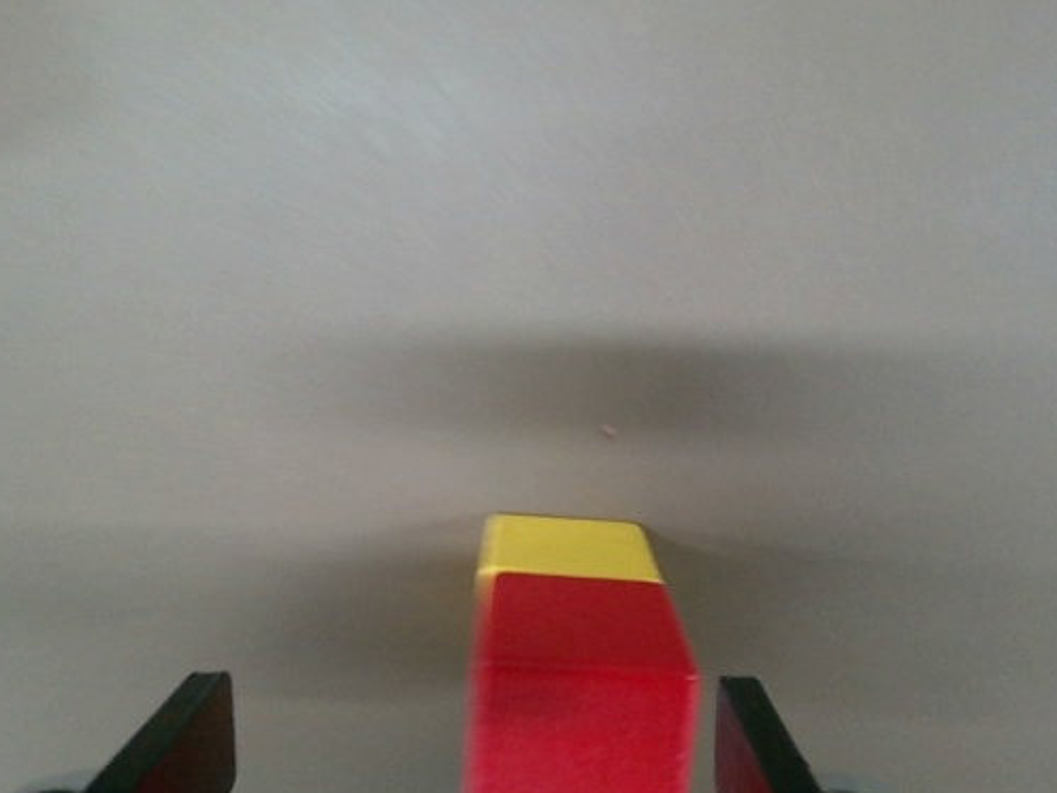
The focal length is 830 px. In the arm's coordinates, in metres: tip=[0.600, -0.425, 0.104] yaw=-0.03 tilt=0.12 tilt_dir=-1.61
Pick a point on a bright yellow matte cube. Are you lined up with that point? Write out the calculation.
Bright yellow matte cube: pixel (538, 544)
Going straight down, the gripper lands at: (483, 630)
Gap right in the image ≈ 0.013 m
Gap up in the image ≈ -0.006 m, ignoring height (the point only appears above the landing spot because of the viewpoint)
Image right, in the arm's axes = (cos(yaw), sin(yaw)) = (cos(-0.03), sin(-0.03)) = (1.000, -0.030)
Image up, in the arm's axes = (-sin(yaw), cos(yaw)) = (0.030, 1.000)
Move = gap right × image right + gap up × image up = 0.013 × (1.000, -0.030) + (-0.006) × (0.030, 1.000) = (0.013, -0.006) m
New position = tip + move = (0.600, -0.425) + (0.013, -0.006) = (0.613, -0.431) m
Length of the move = √(0.013² + (-0.006)²) = 0.014 m
Lined up (within 0.02 m)? 0.014 < 0.02, so yes
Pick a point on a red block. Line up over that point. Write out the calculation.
Red block: pixel (580, 666)
Going straight down, the gripper lands at: (483, 630)
Gap right in the image ≈ 0.022 m
Gap up in the image ≈ -0.004 m
Image right, in the arm's axes = (cos(yaw), sin(yaw)) = (cos(-0.03), sin(-0.03)) = (1.000, -0.030)
Image up, in the arm's axes = (-sin(yaw), cos(yaw)) = (0.030, 1.000)
Move = gap right × image right + gap up × image up = 0.022 × (1.000, -0.030) + (-0.004) × (0.030, 1.000) = (0.022, -0.005) m
New position = tip + move = (0.600, -0.425) + (0.022, -0.005) = (0.622, -0.430) m
Length of the move = √(0.022² + (-0.005)²) = 0.023 m
Already lined up (within 0.02 m)? 0.023 ≥ 0.02, so no
